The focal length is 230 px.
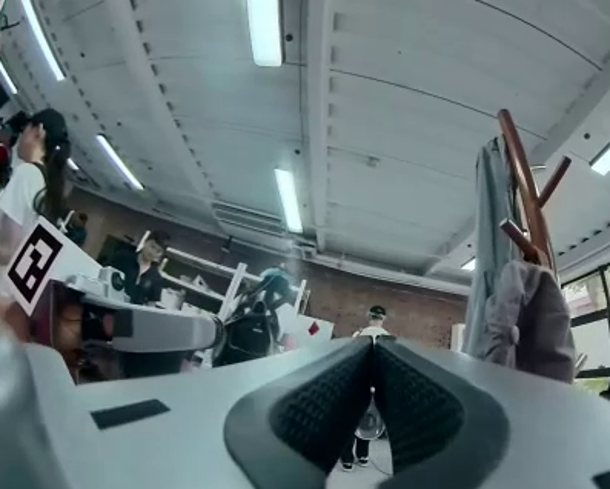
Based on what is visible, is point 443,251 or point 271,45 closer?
point 271,45

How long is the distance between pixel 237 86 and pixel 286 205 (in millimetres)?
1321

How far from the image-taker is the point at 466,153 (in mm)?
1564

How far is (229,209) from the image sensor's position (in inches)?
151.76

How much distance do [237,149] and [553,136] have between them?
3173 mm

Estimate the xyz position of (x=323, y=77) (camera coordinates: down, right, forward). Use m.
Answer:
(-1.171, 0.067, 1.413)

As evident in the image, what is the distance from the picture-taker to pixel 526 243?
21.9 centimetres

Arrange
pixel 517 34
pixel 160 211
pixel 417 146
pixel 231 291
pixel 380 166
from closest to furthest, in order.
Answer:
pixel 517 34, pixel 417 146, pixel 380 166, pixel 231 291, pixel 160 211

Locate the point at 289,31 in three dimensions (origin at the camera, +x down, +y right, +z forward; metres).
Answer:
(-1.451, -0.210, 1.272)

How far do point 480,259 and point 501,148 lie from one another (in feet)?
0.816

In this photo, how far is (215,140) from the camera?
104.93 inches

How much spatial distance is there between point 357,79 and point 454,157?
109.2 centimetres

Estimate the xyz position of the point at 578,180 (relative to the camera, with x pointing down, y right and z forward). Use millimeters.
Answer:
(-541, 2549, 1162)

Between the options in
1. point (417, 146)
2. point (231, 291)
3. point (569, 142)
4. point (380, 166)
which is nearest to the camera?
point (569, 142)

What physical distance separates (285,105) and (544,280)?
7.153 ft

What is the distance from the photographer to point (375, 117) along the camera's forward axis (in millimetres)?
1647

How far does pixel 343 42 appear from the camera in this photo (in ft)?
3.959

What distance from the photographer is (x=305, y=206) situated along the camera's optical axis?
10.798 ft

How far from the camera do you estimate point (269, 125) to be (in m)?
2.169

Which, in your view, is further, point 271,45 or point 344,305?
point 344,305

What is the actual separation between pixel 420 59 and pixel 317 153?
1217 millimetres

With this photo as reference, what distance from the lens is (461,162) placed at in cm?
166.8

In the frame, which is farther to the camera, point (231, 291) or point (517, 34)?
point (231, 291)
